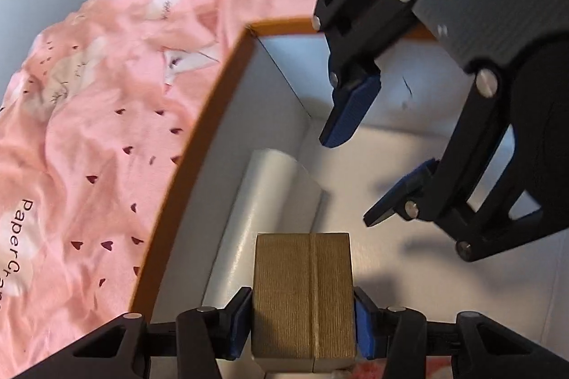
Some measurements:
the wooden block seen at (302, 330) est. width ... 4.0 centimeters
